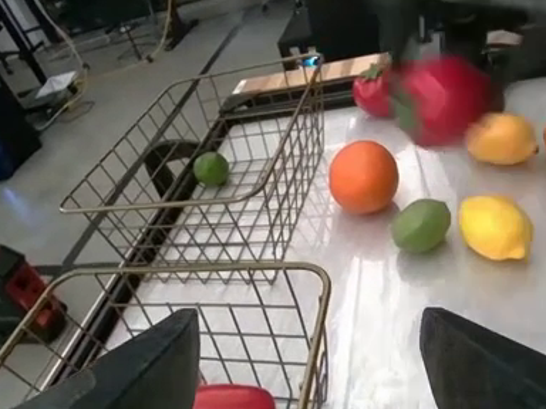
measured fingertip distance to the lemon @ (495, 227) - 327 mm
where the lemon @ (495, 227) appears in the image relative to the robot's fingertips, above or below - above
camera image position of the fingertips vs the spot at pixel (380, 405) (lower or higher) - higher
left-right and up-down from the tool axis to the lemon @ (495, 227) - 178 mm right; 56 mm down
